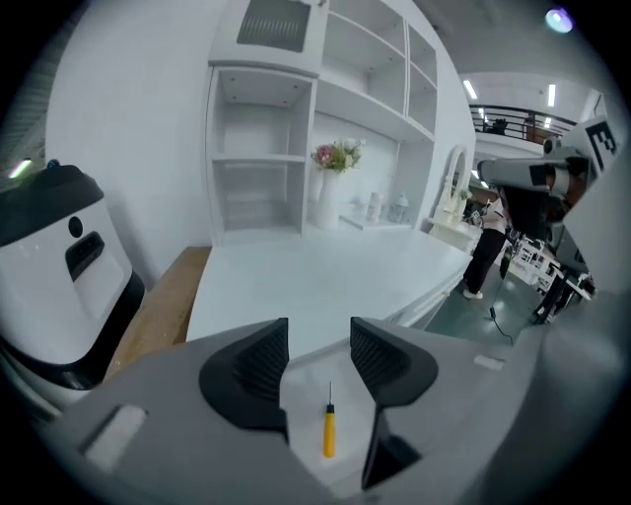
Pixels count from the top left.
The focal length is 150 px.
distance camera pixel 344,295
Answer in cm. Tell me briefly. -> Pixel 344,295 has a depth from the camera of 28.6 centimeters.
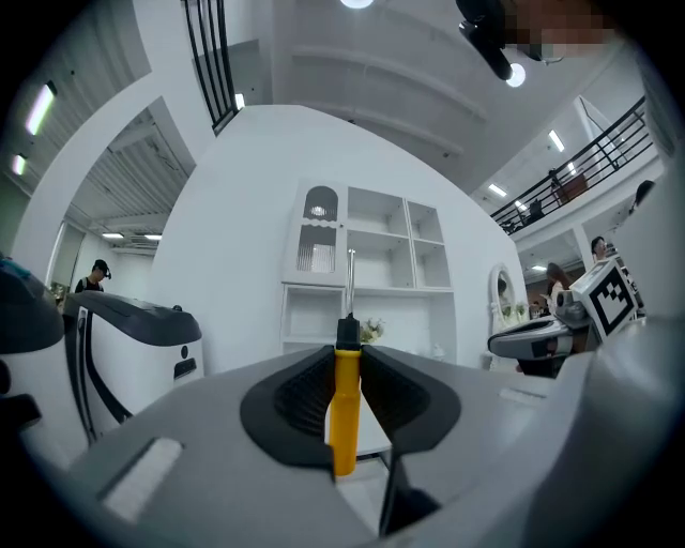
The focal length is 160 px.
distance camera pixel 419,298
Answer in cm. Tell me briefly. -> Pixel 419,298 has a depth from the camera of 109.6 centimeters.
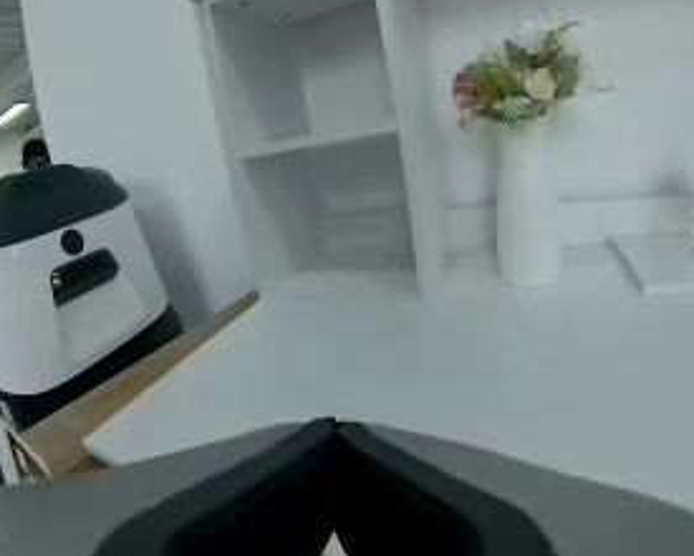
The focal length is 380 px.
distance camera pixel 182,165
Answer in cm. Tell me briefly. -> Pixel 182,165 has a depth from the camera of 92.8 centimeters.
